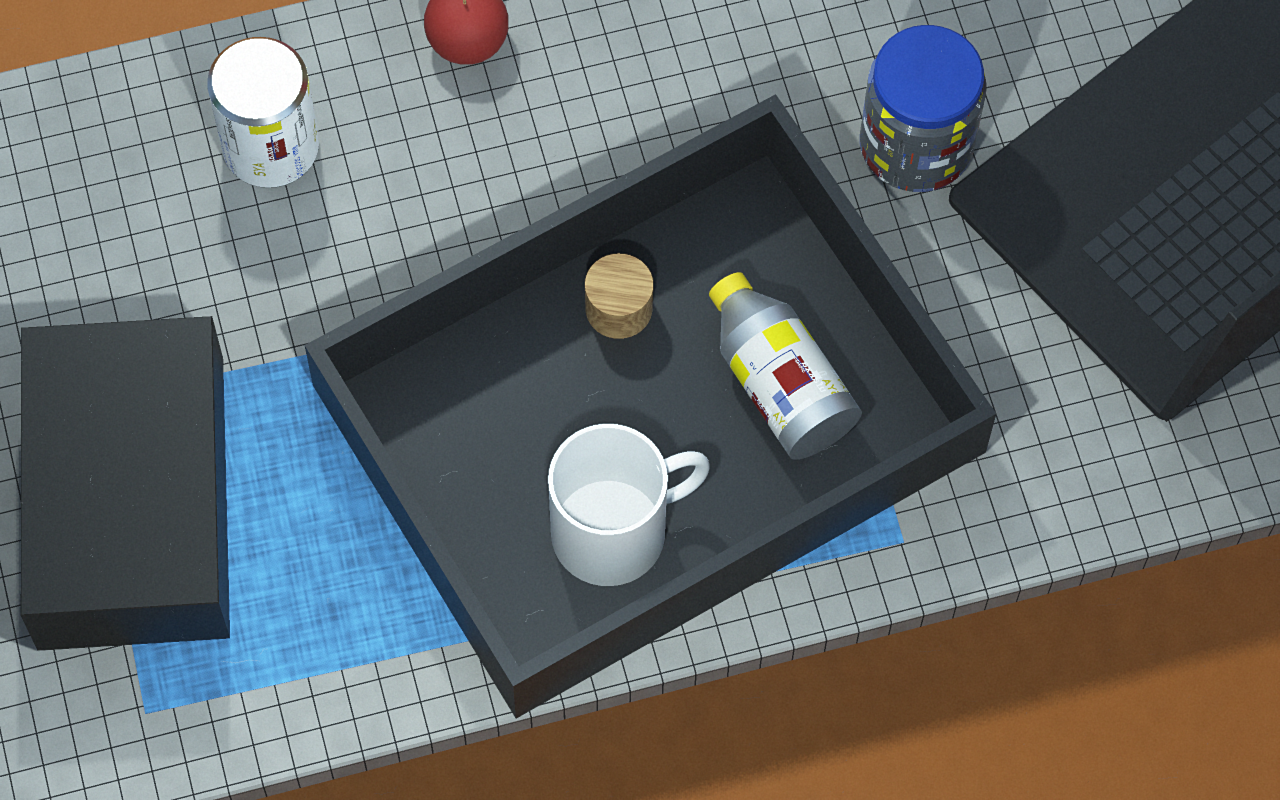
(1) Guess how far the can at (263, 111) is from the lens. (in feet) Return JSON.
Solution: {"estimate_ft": 8.2}
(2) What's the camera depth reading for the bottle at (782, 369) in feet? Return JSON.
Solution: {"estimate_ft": 8.1}
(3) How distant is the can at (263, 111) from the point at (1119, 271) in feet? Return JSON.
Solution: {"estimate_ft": 2.1}
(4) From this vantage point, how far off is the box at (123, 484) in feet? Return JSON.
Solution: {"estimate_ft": 7.9}
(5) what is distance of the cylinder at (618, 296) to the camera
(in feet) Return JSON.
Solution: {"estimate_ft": 8.2}
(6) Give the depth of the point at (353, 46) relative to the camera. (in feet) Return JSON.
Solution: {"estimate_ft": 8.7}
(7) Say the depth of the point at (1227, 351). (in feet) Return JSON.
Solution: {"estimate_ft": 7.9}
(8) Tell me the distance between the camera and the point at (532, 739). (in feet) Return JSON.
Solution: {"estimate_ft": 10.4}
